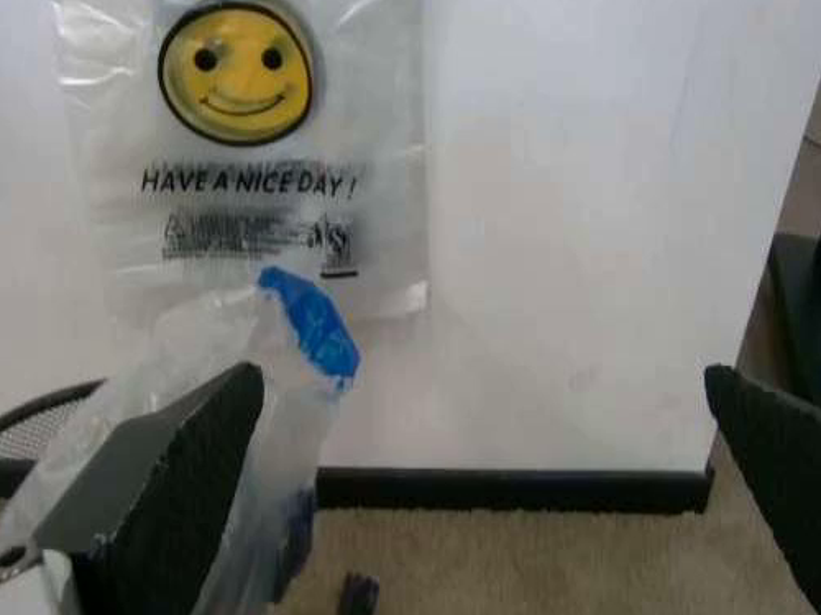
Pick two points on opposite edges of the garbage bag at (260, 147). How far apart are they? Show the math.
Physical size ≈ 30.5 cm
Opposite edges: (82, 147), (422, 147)
Apparent size = 422 − 82 = 340 px
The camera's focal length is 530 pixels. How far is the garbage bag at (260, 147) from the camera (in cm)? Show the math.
Distance = focal length × physical size / apparent size = 530 × 30.5 / 340 = 47.5 cm
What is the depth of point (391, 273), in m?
0.53
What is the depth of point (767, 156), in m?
0.48
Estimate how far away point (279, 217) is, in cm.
50.1
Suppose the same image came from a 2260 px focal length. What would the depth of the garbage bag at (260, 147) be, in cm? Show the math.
Distance = focal length × physical size / apparent size = 2260 × 30.5 / 340 = 202.7 cm
